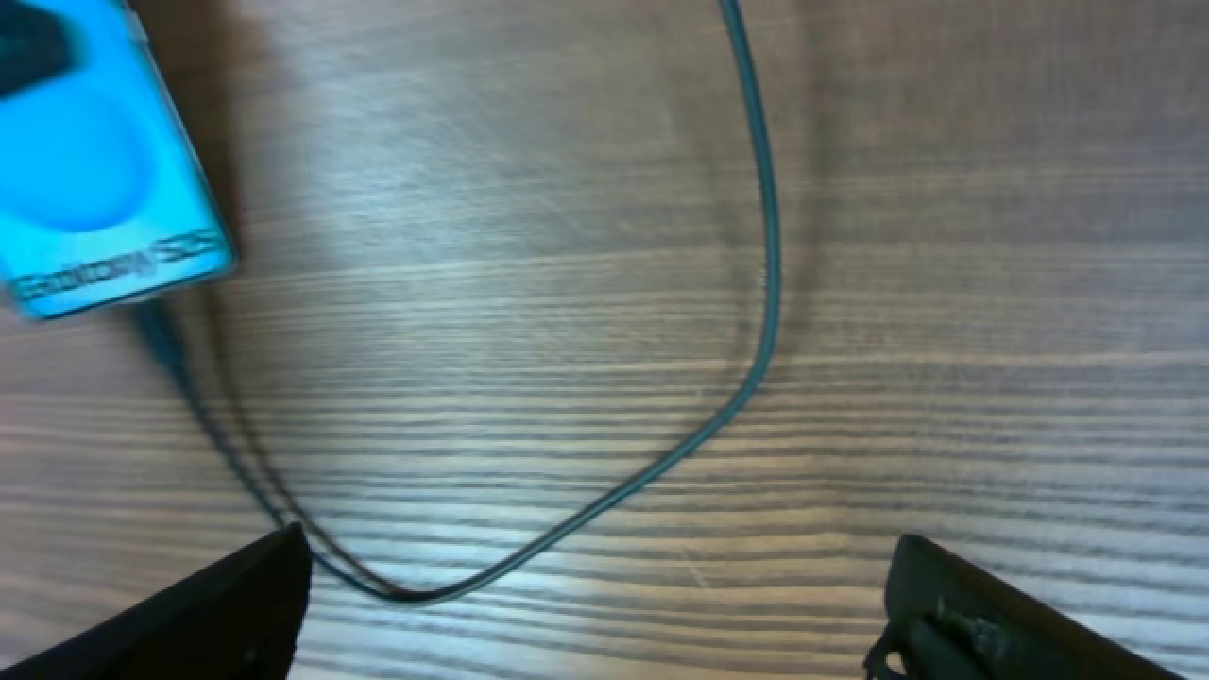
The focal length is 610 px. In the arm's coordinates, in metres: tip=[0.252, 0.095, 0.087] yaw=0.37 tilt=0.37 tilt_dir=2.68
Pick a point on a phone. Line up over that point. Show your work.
Phone: at (110, 225)
Where the gripper would land: (682, 401)
Gap right in the picture ≈ -0.186 m
Gap up in the picture ≈ 0.054 m
Picture right, in the arm's axes = (cos(yaw), sin(yaw)) = (cos(0.37), sin(0.37)) = (0.932, 0.362)
Picture up, in the arm's axes = (-sin(yaw), cos(yaw)) = (-0.362, 0.932)
Move = gap right · picture right + gap up · picture up = -0.186 · (0.932, 0.362) + 0.054 · (-0.362, 0.932) = (-0.193, -0.017) m
Target = tip + move = (0.252, 0.095) + (-0.193, -0.017) = (0.059, 0.078) m
Distance to move = √((-0.193)² + (-0.017)²) = 0.194 m
Already lined up (within 0.02 m)? 0.194 ≥ 0.02, so no
